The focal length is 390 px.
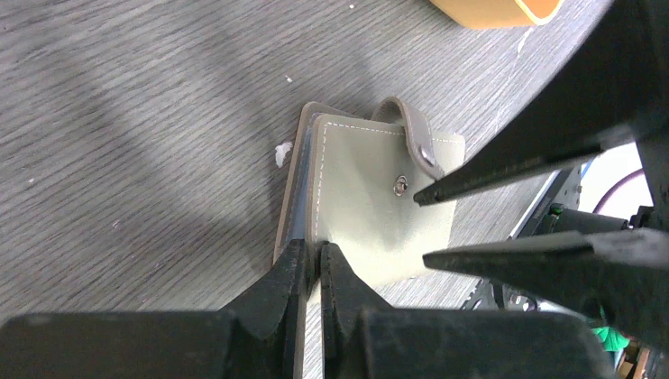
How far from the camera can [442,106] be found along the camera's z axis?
0.23 metres

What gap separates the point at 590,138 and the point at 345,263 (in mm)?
68

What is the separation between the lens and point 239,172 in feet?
0.45

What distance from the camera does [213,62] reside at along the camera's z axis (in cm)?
12.2

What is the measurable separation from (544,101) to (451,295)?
205 mm

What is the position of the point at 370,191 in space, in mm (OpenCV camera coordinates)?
(14, 1, 157)

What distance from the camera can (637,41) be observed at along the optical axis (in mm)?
69

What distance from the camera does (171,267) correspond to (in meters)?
0.12

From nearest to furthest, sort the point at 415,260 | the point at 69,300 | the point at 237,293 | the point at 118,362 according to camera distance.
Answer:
the point at 118,362, the point at 69,300, the point at 237,293, the point at 415,260

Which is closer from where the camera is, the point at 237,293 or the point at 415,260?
the point at 237,293

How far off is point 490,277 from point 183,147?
109 millimetres

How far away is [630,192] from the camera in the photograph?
593 mm

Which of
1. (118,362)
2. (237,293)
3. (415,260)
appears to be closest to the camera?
(118,362)

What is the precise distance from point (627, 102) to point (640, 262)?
0.04 m

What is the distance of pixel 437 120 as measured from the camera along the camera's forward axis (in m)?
0.22

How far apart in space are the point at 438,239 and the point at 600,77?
0.13 meters

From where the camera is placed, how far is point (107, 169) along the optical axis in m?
0.10

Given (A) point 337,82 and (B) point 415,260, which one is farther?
(B) point 415,260

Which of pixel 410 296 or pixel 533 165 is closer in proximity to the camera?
pixel 533 165

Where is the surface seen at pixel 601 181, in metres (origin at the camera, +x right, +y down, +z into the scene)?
(0.352, -0.010, 0.525)

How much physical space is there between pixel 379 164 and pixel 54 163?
0.11m

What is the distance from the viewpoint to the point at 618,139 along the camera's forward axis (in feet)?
0.30

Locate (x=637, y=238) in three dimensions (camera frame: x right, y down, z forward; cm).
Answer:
(8.2, 1.3, 10.7)
